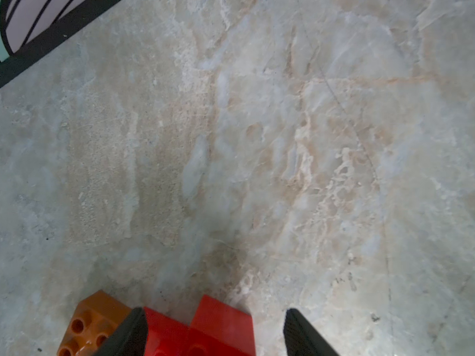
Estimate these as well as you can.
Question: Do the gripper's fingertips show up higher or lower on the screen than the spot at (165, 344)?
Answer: Higher.

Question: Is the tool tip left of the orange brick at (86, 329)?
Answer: Nope.

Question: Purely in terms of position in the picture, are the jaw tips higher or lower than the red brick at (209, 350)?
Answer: Higher.

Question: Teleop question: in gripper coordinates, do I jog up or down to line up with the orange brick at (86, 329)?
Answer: Down.

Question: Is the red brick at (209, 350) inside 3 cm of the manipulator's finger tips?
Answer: Yep.

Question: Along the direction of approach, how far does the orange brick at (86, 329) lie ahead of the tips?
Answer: 1.6 cm.

